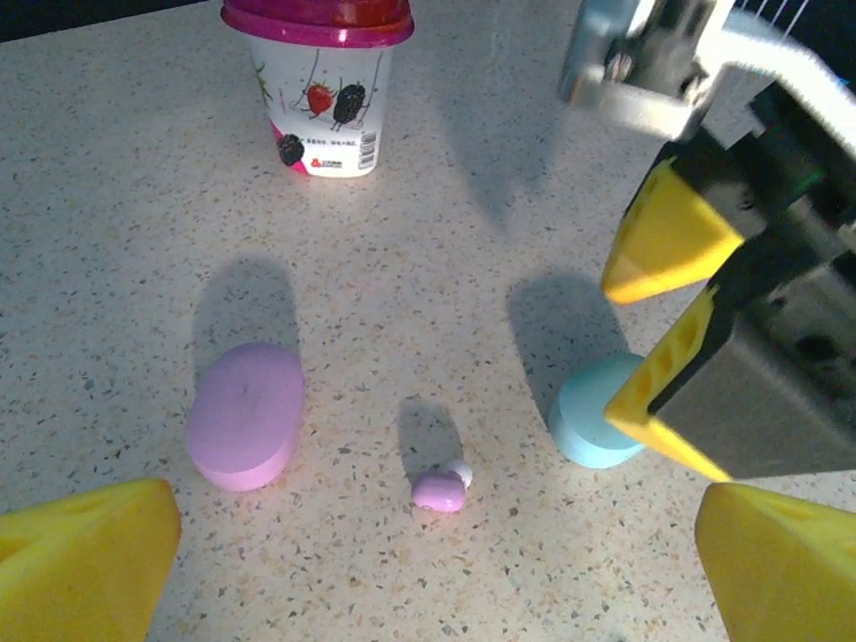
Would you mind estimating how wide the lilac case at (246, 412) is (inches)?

1.6 inches, roughly.

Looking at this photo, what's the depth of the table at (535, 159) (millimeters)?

Roughly 373 millimeters from the viewpoint.

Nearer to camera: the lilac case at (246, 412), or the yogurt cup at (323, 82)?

The lilac case is closer to the camera.

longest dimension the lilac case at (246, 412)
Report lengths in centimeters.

It measures roughly 6.0 centimeters.

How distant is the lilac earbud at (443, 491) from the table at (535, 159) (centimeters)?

It's about 26.1 centimeters.

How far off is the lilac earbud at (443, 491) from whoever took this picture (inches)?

7.9 inches.

